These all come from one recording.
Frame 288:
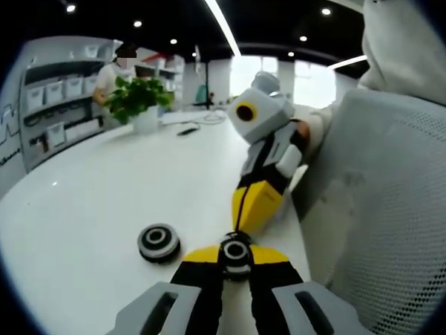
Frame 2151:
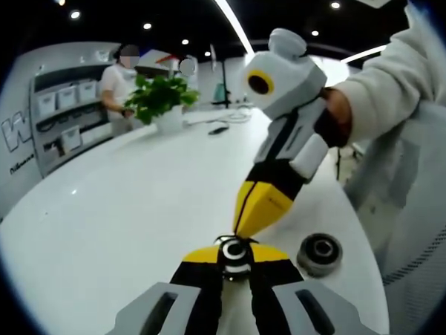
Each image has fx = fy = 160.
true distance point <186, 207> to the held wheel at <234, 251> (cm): 10.7
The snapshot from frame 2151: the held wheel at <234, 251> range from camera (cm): 12.0
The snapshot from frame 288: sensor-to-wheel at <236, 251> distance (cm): 12.2
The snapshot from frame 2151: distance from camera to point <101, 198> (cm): 23.9
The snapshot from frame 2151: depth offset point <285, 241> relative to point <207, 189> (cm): -10.5
